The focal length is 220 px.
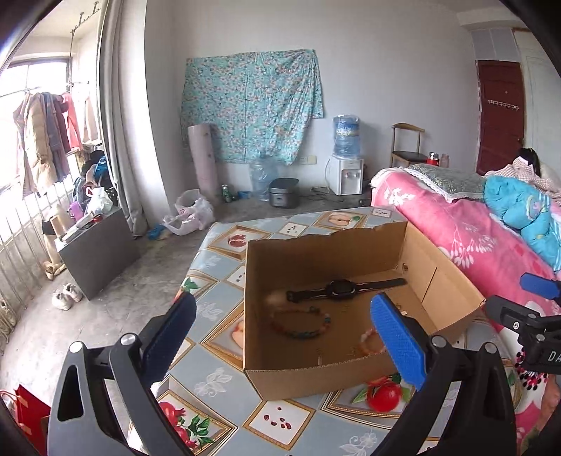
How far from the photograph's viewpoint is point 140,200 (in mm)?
1529

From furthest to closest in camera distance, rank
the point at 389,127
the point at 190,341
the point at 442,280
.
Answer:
1. the point at 389,127
2. the point at 190,341
3. the point at 442,280

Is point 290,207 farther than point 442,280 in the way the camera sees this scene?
Yes

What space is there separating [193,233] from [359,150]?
1.609 meters

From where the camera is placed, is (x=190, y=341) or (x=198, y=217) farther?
(x=198, y=217)

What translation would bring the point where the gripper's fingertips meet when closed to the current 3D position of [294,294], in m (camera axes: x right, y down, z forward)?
(0.025, 0.068, 0.247)

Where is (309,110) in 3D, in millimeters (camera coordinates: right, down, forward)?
(260, -1165, 1739)

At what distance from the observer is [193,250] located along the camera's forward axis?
1.378m

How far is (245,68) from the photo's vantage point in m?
1.502

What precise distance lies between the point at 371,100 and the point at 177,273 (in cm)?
221.6

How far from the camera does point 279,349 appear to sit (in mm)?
289

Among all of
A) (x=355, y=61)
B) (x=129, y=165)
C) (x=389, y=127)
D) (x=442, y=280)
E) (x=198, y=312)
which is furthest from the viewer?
(x=389, y=127)

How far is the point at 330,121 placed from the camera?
181.1cm

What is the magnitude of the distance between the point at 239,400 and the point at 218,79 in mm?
2176

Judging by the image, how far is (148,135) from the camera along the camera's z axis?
126.8 centimetres

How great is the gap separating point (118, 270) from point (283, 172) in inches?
66.79

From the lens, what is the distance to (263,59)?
1.461 meters

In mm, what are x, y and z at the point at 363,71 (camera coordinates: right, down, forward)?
(791, -1587, 1517)

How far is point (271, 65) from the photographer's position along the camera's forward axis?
4.903 ft

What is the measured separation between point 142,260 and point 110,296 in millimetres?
374

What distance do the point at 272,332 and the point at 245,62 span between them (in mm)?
2095

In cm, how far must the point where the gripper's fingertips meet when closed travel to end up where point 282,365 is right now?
19.8

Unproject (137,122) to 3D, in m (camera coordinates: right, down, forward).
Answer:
(-1.086, -0.861, 1.199)

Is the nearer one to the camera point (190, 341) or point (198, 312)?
point (190, 341)

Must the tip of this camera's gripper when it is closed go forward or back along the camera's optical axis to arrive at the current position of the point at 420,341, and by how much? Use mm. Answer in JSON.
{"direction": "back", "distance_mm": 67}

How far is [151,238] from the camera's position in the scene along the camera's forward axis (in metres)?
1.531

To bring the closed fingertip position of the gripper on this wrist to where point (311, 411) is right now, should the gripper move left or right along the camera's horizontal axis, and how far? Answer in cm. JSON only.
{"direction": "right", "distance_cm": 3.9}
